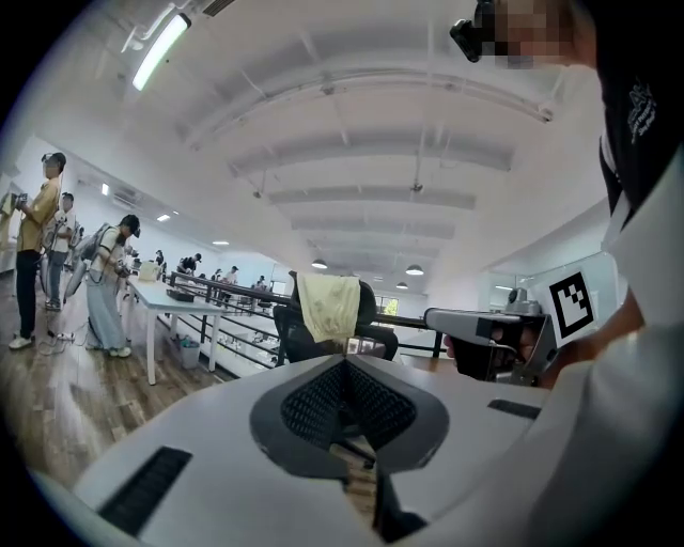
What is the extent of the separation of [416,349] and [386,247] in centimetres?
418.2

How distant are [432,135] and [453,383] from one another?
3.00 m

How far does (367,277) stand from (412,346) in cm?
449.1

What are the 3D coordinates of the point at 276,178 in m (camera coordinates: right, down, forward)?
(-1.499, -2.160, 3.176)

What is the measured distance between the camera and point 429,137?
1814 millimetres

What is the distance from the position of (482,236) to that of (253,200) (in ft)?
20.52

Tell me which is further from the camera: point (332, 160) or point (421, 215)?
point (421, 215)

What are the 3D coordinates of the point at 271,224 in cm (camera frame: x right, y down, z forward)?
(-224.8, -157.9, 476.1)

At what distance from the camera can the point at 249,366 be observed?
165.7 centimetres

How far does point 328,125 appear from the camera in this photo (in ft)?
6.30

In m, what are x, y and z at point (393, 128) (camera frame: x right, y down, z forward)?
(0.749, -2.147, 1.831)

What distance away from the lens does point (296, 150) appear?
2430 millimetres

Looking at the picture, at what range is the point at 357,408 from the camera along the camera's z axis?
88mm

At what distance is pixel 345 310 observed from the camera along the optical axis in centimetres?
40.3

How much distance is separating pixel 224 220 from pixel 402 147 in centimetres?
405.6

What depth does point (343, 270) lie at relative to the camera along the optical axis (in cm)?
580.3

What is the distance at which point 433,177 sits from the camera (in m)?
2.56

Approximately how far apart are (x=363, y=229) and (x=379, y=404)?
4.57m

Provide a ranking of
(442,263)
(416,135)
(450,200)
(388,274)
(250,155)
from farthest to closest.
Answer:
1. (388,274)
2. (442,263)
3. (450,200)
4. (250,155)
5. (416,135)

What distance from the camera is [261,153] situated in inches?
96.66

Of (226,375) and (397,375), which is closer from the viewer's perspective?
(397,375)

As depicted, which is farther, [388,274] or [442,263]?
[388,274]

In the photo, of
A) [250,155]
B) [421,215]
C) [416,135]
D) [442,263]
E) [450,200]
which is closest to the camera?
[416,135]
